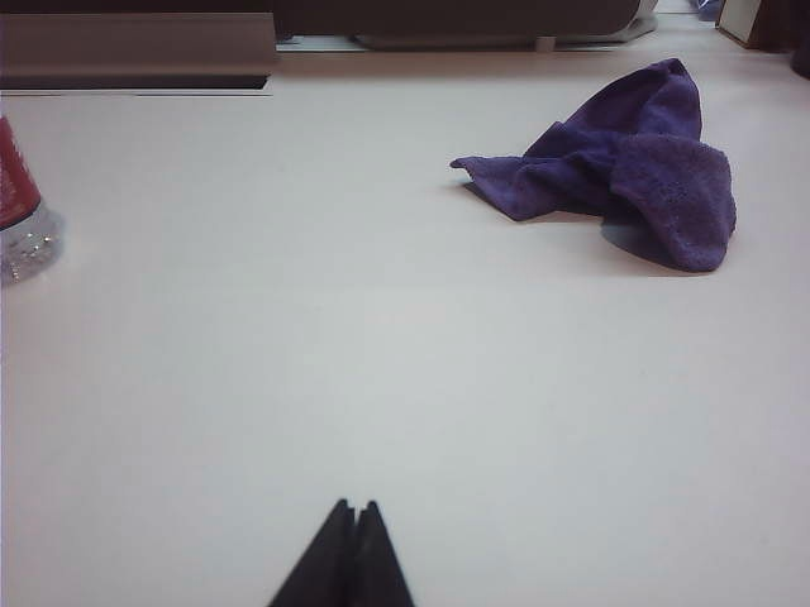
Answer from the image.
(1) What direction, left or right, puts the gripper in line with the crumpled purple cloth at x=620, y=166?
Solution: right
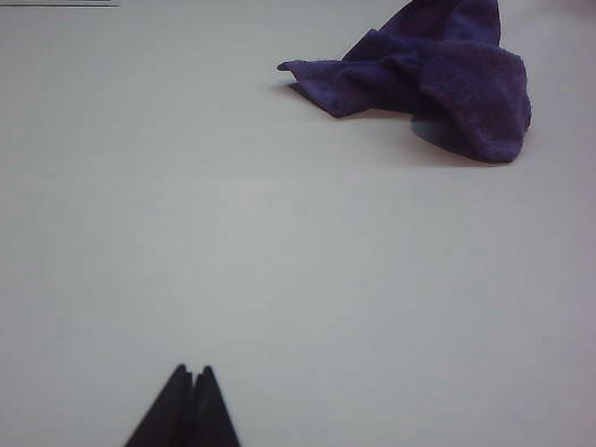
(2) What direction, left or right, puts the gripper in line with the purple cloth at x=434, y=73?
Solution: right
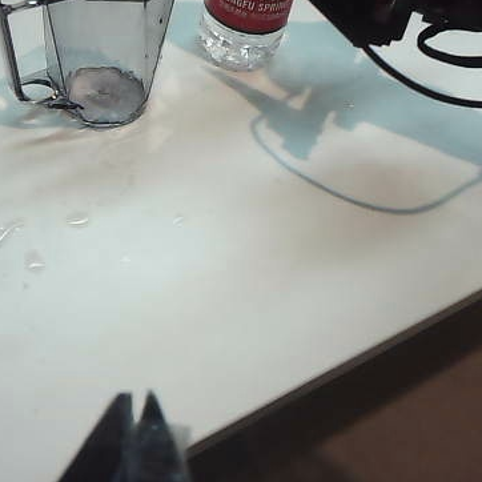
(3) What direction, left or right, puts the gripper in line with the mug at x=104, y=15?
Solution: left
